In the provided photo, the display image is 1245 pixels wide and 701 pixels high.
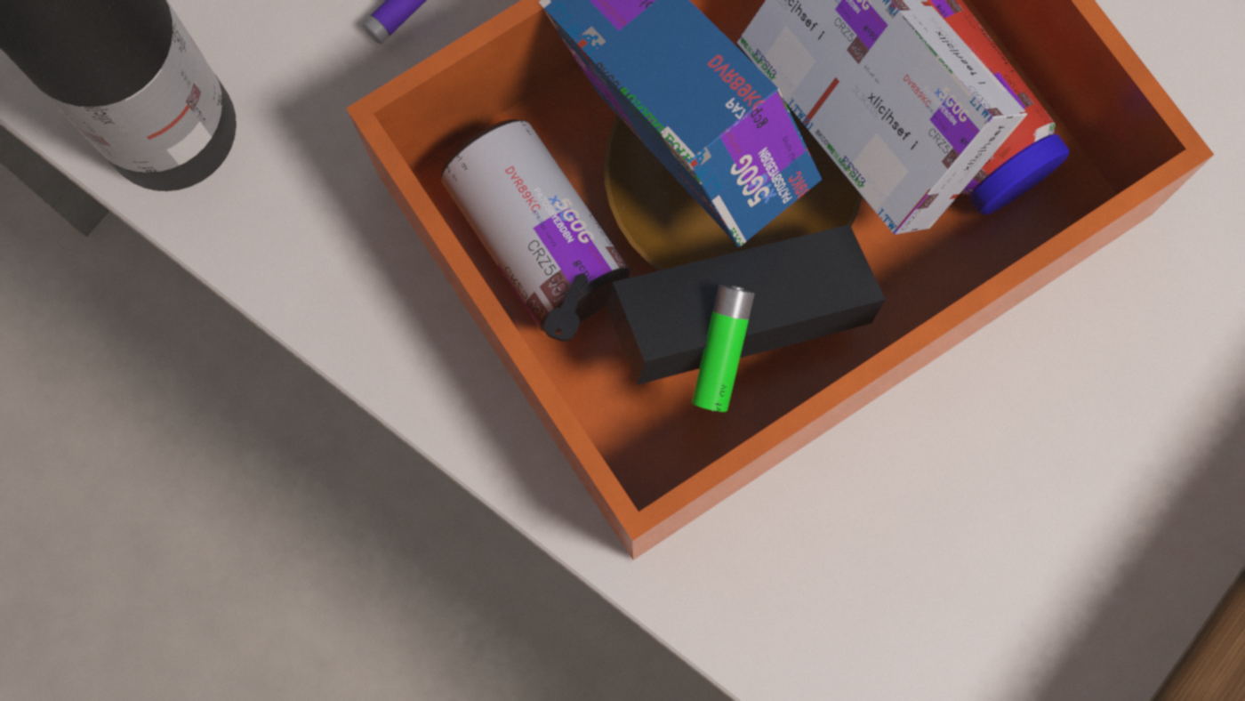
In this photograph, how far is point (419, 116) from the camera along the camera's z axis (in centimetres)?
102.0

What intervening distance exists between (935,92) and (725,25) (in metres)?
0.20

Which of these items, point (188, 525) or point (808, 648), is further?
point (188, 525)

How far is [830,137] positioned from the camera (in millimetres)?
1012

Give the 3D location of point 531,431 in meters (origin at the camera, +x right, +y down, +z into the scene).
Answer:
(-0.057, 0.050, 1.057)

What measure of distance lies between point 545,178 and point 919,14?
242 millimetres

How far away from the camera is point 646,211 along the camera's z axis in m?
1.07

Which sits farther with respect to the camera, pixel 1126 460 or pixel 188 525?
pixel 188 525

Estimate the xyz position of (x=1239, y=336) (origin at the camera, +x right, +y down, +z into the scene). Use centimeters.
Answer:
(39.0, -0.9, 106.6)

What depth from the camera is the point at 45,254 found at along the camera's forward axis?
1814 mm

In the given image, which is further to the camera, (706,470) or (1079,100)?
(1079,100)

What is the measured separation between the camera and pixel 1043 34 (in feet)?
3.43

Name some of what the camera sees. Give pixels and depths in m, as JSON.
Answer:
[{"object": "box", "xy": [692, 105], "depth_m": 0.920}, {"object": "key", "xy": [566, 313], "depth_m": 0.993}]

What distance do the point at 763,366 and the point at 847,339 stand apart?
56mm

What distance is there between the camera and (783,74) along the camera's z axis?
40.53 inches

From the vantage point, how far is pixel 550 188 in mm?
1024

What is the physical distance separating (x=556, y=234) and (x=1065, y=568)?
374mm

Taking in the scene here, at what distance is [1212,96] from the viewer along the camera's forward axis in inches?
43.32
